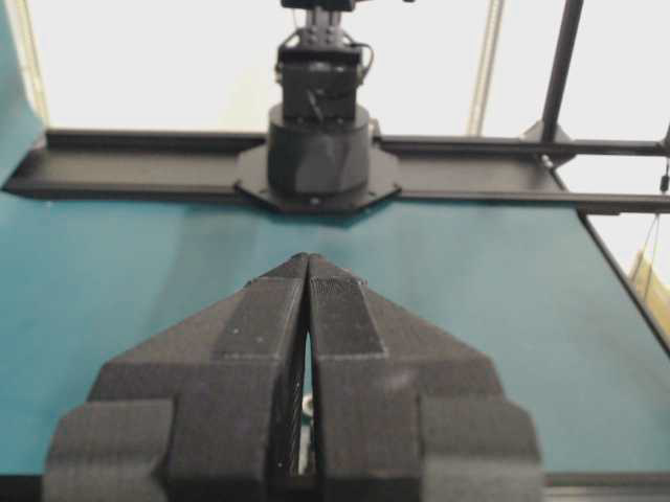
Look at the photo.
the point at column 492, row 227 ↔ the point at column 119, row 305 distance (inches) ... 15.8
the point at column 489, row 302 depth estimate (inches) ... 24.2
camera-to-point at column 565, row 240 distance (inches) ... 28.1
